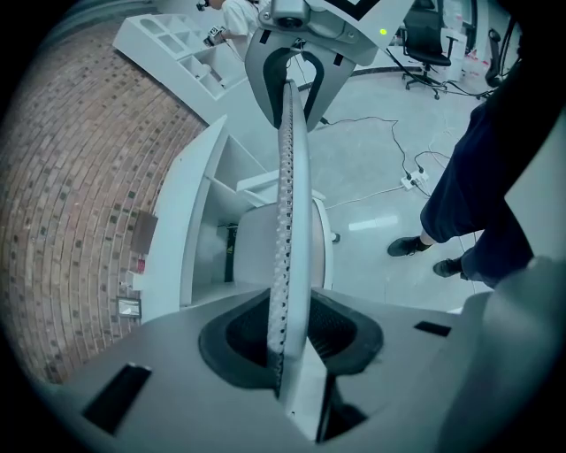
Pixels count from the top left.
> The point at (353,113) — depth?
Close to 104.4 cm.
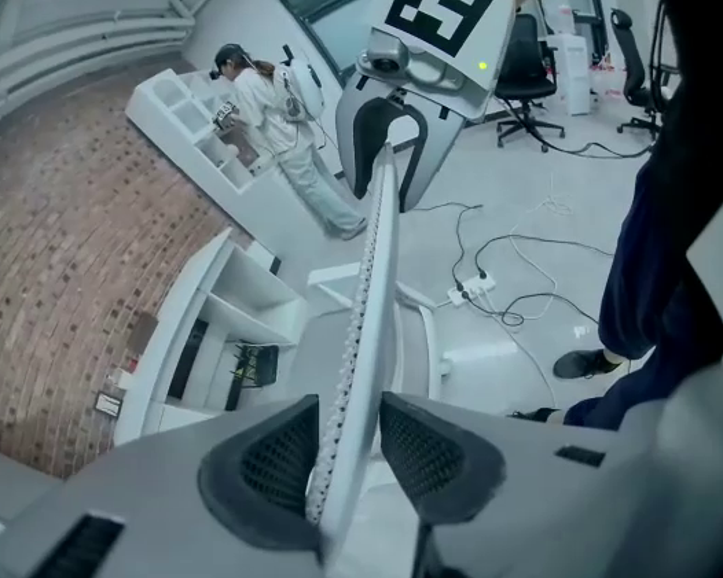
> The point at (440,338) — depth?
Close to 87.5 cm.
